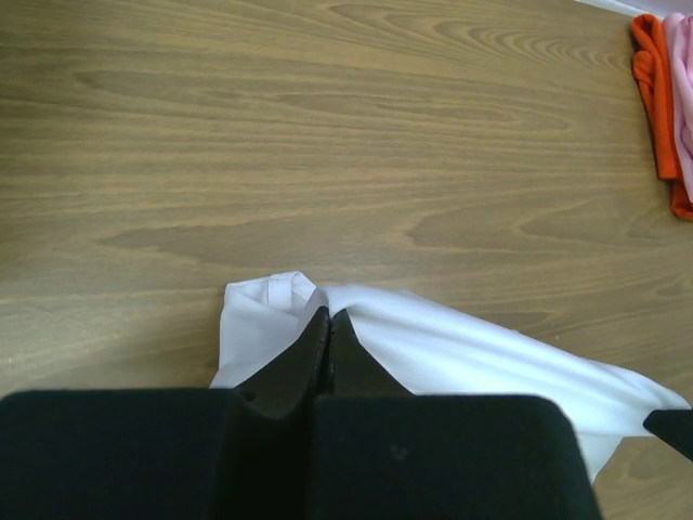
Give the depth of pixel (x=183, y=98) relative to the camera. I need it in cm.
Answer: The distance between the lens and pixel (x=183, y=98) is 25.3 cm.
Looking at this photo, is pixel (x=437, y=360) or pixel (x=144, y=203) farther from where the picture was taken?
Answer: Between pixel (x=437, y=360) and pixel (x=144, y=203), the more distant from the lens is pixel (x=144, y=203).
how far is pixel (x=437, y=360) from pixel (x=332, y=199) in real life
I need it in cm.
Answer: The straight-line distance between pixel (x=332, y=199) and pixel (x=437, y=360) is 13.8 cm.
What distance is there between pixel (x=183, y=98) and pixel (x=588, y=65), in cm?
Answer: Measured in 3D, the distance from pixel (x=183, y=98) to pixel (x=588, y=65) is 38.5 cm.
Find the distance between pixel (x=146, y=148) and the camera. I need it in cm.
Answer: Seen from the camera, pixel (x=146, y=148) lies at a depth of 24.1 cm.
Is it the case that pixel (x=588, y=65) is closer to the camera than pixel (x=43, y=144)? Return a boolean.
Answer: false
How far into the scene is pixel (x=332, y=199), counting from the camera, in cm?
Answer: The range from the camera to pixel (x=332, y=199) is 28.2 cm.
